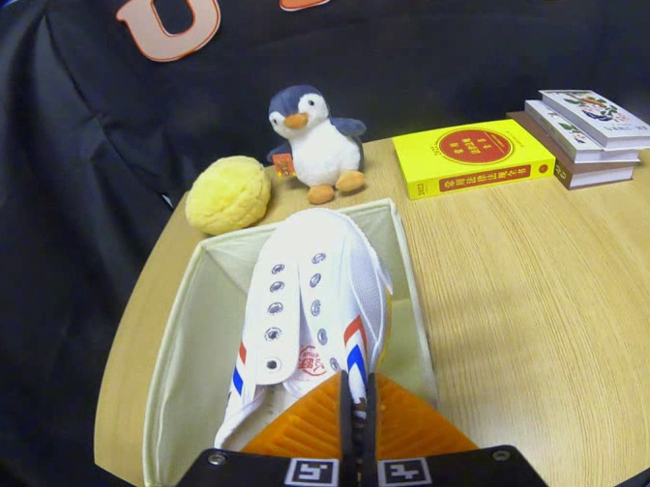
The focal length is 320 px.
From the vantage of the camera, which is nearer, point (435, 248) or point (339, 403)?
point (339, 403)

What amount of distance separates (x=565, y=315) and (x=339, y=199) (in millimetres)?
416

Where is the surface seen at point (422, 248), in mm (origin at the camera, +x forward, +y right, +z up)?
(414, 131, -8)

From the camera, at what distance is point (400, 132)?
0.723m

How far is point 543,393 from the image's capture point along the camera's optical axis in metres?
0.219

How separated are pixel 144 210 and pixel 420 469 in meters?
1.125

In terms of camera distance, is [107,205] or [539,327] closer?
[539,327]

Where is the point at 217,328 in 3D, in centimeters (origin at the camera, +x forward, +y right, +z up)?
(28.6, -10.6, -9.3)

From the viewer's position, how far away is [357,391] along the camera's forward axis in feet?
0.407

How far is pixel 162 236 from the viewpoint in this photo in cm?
71.7

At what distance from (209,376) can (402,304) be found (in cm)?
22.0

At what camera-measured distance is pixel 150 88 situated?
27.37 inches

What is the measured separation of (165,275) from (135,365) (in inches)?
8.70

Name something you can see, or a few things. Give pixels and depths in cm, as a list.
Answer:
- open storage box [183, 321]: 24.6 cm

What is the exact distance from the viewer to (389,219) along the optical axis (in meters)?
0.252

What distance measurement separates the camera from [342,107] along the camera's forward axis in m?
0.696

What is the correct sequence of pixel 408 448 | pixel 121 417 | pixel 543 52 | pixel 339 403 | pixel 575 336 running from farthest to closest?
pixel 543 52, pixel 121 417, pixel 575 336, pixel 339 403, pixel 408 448

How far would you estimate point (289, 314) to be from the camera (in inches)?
6.34
